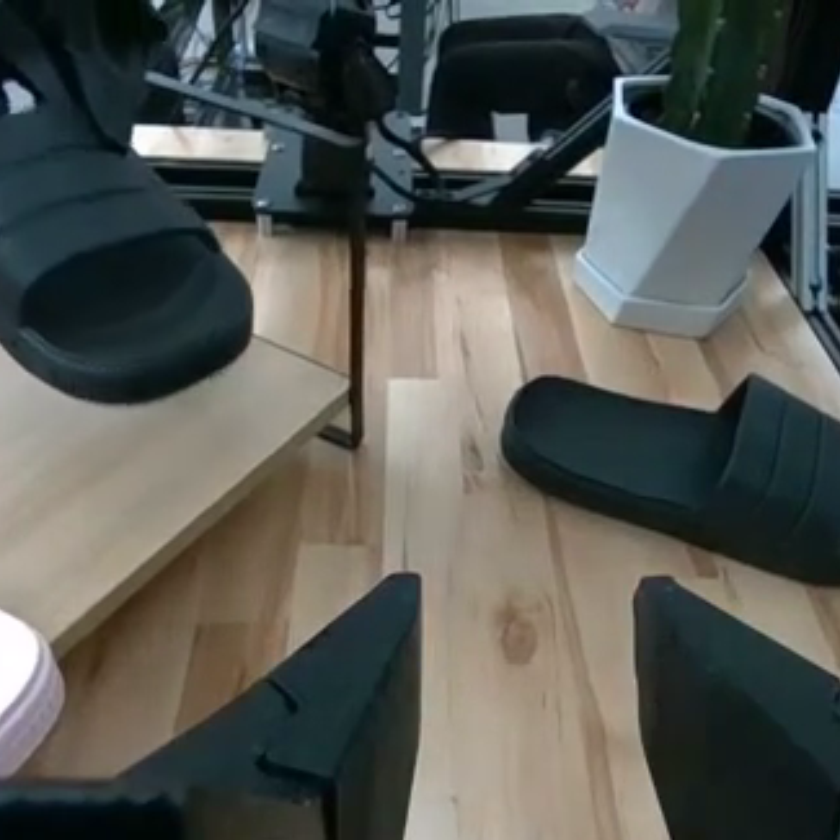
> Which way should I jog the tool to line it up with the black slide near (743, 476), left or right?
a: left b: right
b
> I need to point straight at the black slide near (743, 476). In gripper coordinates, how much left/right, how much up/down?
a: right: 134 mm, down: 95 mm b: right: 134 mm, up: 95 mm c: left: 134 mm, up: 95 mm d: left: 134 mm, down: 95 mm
a
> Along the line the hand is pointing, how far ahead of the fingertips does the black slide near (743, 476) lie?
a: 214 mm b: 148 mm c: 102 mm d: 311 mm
d
